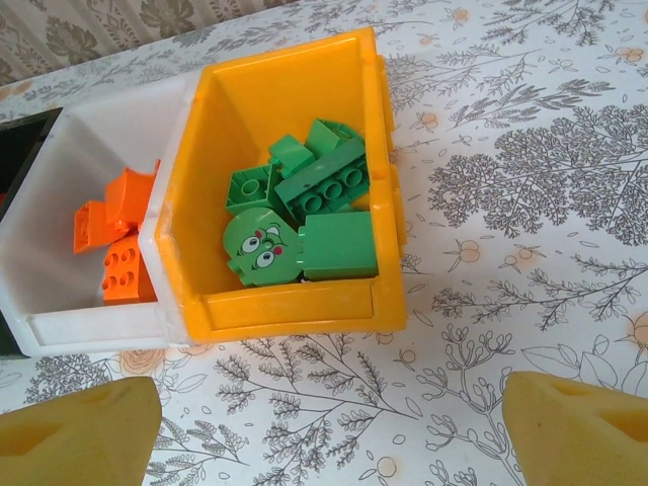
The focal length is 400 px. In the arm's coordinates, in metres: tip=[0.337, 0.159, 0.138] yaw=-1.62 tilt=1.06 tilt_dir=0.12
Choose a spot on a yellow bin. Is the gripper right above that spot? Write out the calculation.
Yellow bin: at (284, 101)
Where the gripper would land: (404, 450)
Gap right in the image ~ -0.050 m
Gap up in the image ~ 0.216 m
Image right, in the arm's axes = (cos(yaw), sin(yaw)) = (cos(-1.62), sin(-1.62)) = (-0.049, -0.999)
Image up, in the arm's axes = (-sin(yaw), cos(yaw)) = (0.999, -0.049)
Move = gap right * image right + gap up * image up = -0.050 * (-0.049, -0.999) + 0.216 * (0.999, -0.049) = (0.218, 0.039) m
Target = tip + move = (0.337, 0.159) + (0.218, 0.039) = (0.555, 0.198) m
Length of the move = sqrt(0.218**2 + 0.039**2) = 0.221 m
Lined up (within 0.02 m)? 0.221 >= 0.02, so no
